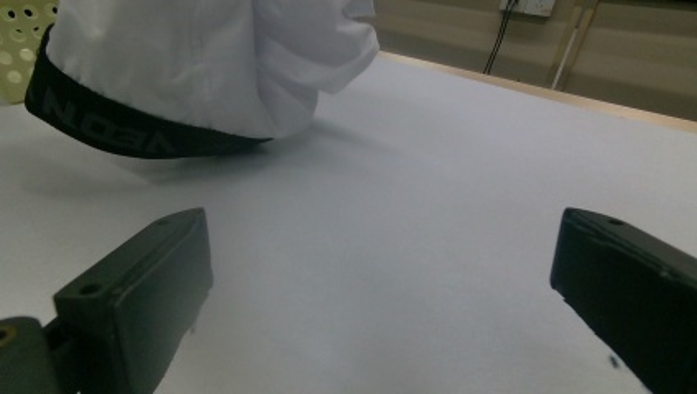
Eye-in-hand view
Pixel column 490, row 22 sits 132.3 centimetres from the camera.
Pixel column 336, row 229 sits 20.4 centimetres from the camera.
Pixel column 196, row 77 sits 19.3 centimetres from the camera.
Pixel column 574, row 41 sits 123.8 centimetres from the camera.
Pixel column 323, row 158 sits 26.4 centimetres from the camera.
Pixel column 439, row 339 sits 15.1 centimetres from the camera.
